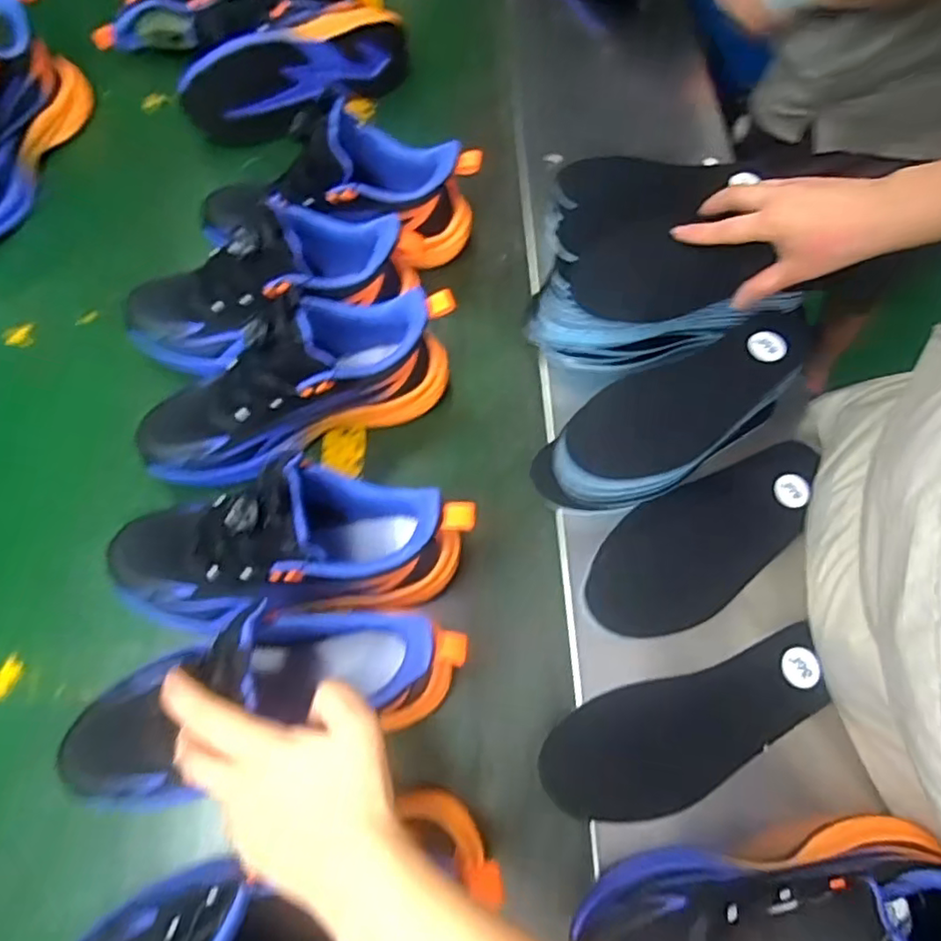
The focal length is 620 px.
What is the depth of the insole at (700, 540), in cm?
49.2
